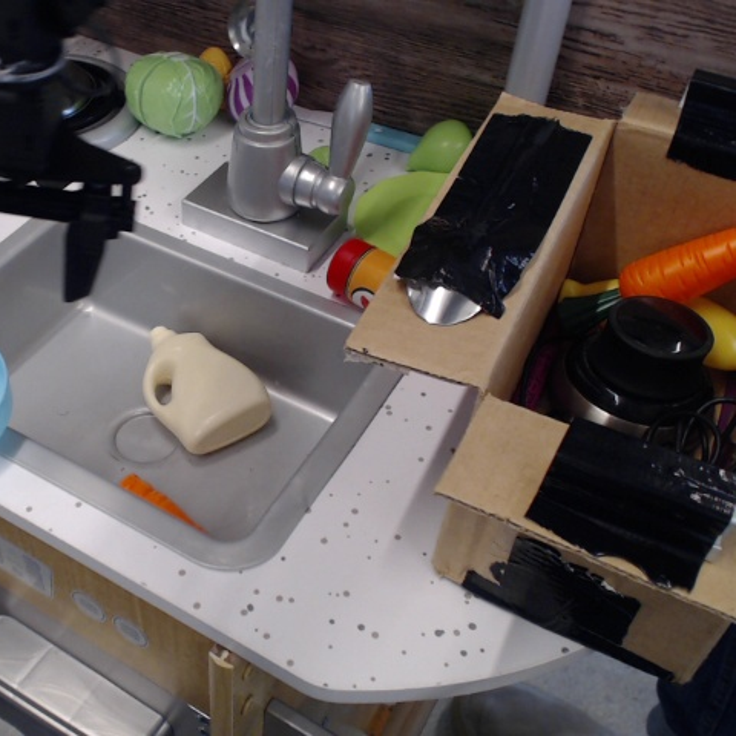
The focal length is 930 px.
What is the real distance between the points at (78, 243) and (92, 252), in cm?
0.7
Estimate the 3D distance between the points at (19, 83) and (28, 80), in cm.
0.3
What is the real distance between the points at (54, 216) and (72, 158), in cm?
2.8
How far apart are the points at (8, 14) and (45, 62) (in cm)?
2.4
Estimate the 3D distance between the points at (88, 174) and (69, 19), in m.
0.063
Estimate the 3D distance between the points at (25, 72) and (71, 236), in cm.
7.5
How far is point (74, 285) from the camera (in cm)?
41.1
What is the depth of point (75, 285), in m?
0.411
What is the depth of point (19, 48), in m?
0.329
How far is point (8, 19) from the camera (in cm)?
32.2
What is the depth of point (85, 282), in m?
0.409
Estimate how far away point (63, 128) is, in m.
0.393
